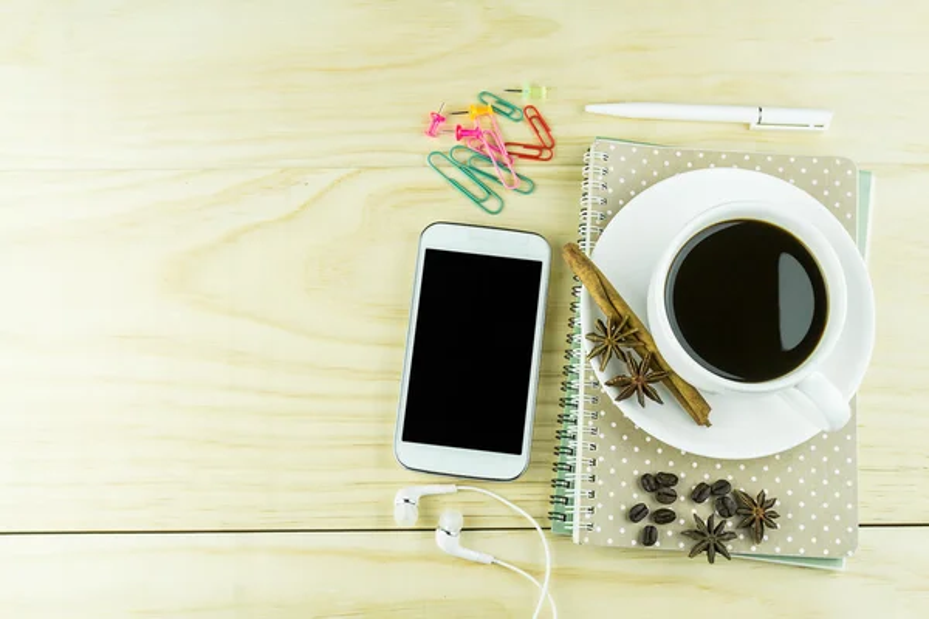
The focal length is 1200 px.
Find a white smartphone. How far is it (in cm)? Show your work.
Position in the image: (474, 353)
Edges: (459, 474), (486, 229)
Span in pixels = √((486 − 459)² + (474 − 229)²) = 246 px
Physical span ≈ 13.4 cm
Depth = focal length × physical span ÷ span in pixels = 1200 × 13.4 ÷ 246 = 65.4 cm
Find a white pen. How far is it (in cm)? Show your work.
Position in the image: (722, 113)
Edges: (586, 107), (830, 119)
Span in pixels = √((830 − 586)² + (119 − 107)²) = 244 px
Physical span ≈ 13.7 cm
Depth = focal length × physical span ÷ span in pixels = 1200 × 13.7 ÷ 244 = 67.4 cm
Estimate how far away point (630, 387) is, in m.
0.600
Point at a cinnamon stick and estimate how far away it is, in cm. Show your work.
Position in the image: (641, 335)
Edges: (565, 245), (708, 424)
Span in pixels = √((708 − 565)² + (424 − 245)²) = 229 px
Physical span ≈ 11.5 cm
Depth = focal length × physical span ÷ span in pixels = 1200 × 11.5 ÷ 229 = 60.3 cm
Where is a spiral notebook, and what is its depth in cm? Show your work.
Position in the image: (634, 454)
Edges: (689, 150), (689, 543)
Span in pixels = 543 − 150 = 393 px
Physical span ≈ 20.7 cm
Depth = focal length × physical span ÷ span in pixels = 1200 × 20.7 ÷ 393 = 63.2 cm
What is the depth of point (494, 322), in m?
0.656
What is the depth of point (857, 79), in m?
0.678
